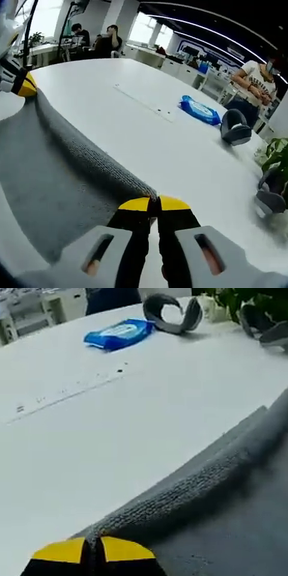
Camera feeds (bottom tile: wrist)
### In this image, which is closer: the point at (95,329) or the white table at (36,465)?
Closer: the white table at (36,465)

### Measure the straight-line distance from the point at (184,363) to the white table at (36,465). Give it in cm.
Roughly 32.5cm in a straight line.

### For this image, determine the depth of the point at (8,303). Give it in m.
It's 1.913m away.

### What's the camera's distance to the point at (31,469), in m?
The depth is 0.243m.

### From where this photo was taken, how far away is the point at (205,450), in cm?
About 25.3cm from the camera.

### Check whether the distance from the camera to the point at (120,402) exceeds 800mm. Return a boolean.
false

